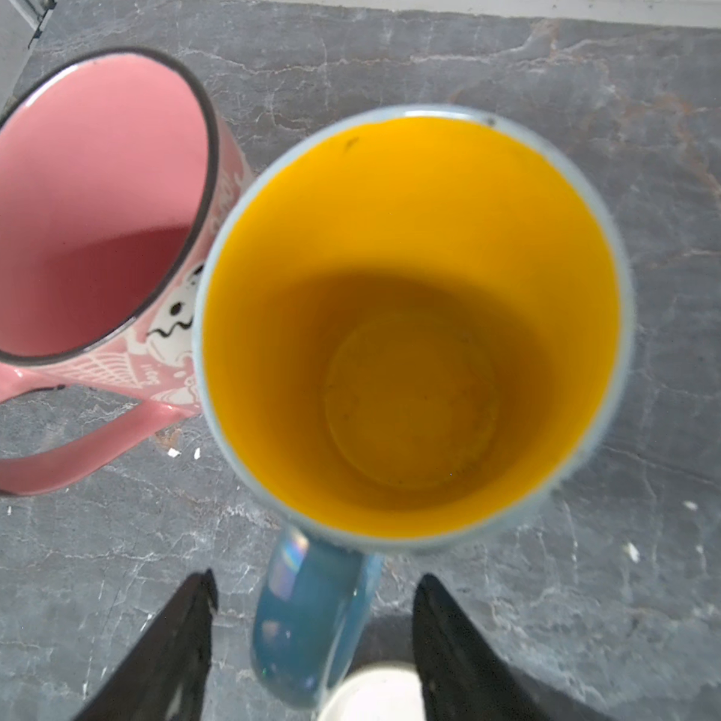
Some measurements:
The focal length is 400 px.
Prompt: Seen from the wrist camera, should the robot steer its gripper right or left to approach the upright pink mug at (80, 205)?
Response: left

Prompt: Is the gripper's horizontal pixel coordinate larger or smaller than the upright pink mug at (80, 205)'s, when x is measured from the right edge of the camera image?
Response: smaller

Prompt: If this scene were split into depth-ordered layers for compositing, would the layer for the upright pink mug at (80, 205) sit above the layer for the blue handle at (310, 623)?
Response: no

